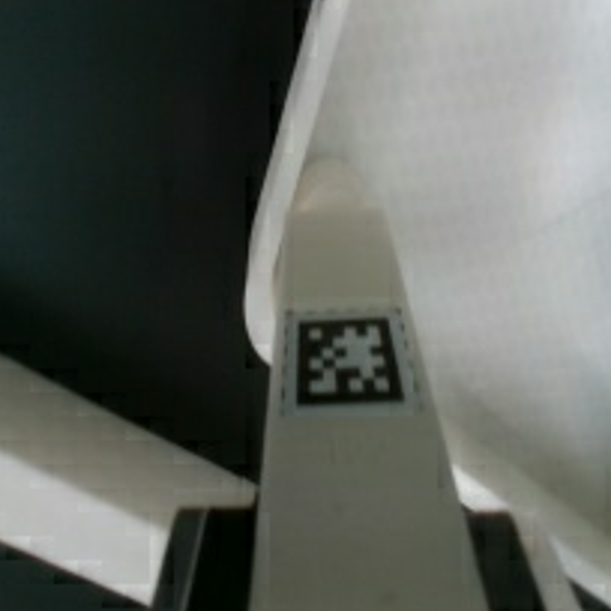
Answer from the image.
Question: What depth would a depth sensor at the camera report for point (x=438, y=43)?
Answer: 166mm.

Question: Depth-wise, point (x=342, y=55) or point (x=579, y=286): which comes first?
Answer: Point (x=342, y=55).

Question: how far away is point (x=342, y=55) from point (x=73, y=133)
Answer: 95mm.

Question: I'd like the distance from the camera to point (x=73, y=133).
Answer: 167mm.

